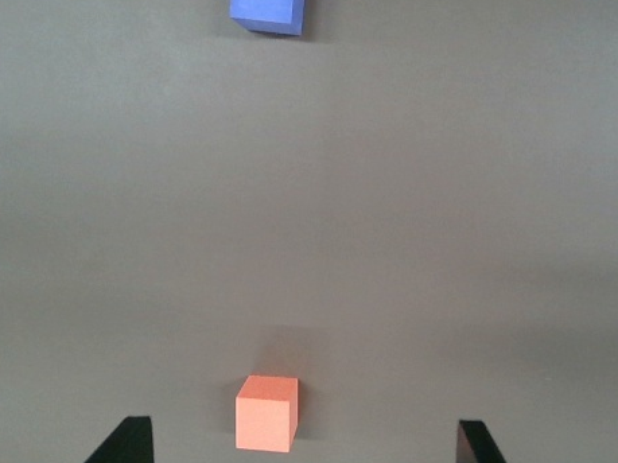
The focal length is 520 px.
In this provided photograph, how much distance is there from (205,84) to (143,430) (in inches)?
19.07

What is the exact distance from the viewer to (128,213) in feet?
2.024

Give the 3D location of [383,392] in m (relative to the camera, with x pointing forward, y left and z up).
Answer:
(0.616, -0.089, -0.193)

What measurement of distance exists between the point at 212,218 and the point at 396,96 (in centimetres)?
24.7

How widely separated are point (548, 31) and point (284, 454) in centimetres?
57.2

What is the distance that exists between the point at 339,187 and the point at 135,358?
1.084 feet

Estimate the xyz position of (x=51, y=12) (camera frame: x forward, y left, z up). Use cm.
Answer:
(58.4, 27.8, 23.7)

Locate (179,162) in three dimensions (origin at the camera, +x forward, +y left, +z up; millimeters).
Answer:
(597, 144, 78)

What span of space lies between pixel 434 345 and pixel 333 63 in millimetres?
335

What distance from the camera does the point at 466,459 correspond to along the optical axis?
0.438ft

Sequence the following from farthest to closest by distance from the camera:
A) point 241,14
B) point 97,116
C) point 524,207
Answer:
point 97,116 > point 524,207 > point 241,14

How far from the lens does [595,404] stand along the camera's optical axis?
0.582 meters

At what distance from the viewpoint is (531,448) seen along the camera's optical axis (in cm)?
60.4

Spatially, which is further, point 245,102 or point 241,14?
point 245,102

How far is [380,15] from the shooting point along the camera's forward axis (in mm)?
537

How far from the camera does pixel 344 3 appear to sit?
1.771 ft

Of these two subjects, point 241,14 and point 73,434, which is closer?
point 241,14

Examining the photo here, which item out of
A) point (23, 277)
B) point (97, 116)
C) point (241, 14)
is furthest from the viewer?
point (23, 277)

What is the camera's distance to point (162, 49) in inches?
22.64

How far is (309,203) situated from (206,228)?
0.401 ft

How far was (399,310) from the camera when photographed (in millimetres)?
594

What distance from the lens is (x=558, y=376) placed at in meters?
0.583
